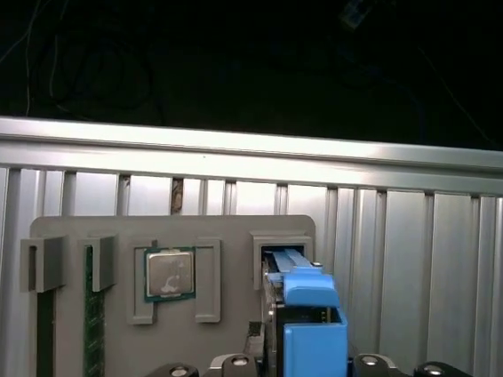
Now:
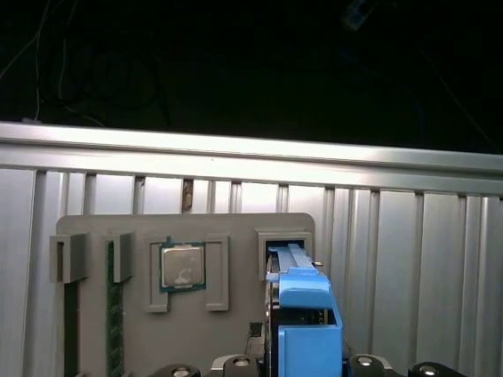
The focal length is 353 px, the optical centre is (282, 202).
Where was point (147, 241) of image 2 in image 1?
[132, 245]
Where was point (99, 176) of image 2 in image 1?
[79, 174]
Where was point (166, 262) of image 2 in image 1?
[152, 269]
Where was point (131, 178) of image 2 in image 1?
[116, 176]
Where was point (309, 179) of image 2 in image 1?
[310, 178]
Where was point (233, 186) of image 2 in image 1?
[227, 185]
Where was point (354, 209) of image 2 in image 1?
[358, 211]
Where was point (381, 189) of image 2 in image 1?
[388, 189]
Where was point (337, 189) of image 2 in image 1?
[340, 189]
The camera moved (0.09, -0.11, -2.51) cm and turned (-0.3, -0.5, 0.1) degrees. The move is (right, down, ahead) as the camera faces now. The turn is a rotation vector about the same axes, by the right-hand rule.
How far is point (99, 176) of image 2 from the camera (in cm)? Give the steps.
Same point in image 1: (79, 174)
Lens distortion: small
Corrected for the turn = (79, 174) rotated by (0.3, 0.5, -0.1) degrees = (83, 173)
Parallax in x = 83 - 99 = -16 px
Pixels from centre = 83 - 282 = -199 px
Depth = (focal length · move right - pixels from centre · move ahead) / parallax = (353 · 0.09 - (-199) · (-2.51)) / (-16) = (31.77 - 499.49) / (-16) = -467.72 / (-16) = 29.2 cm
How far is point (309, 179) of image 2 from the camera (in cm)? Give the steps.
Same point in image 1: (310, 178)
Lens distortion: small
Corrected for the turn = (310, 178) rotated by (0.3, 0.5, -0.1) degrees = (313, 176)
Parallax in x = 313 - 309 = 4 px, too small to triangulate
Depth ≈ 30.1 cm
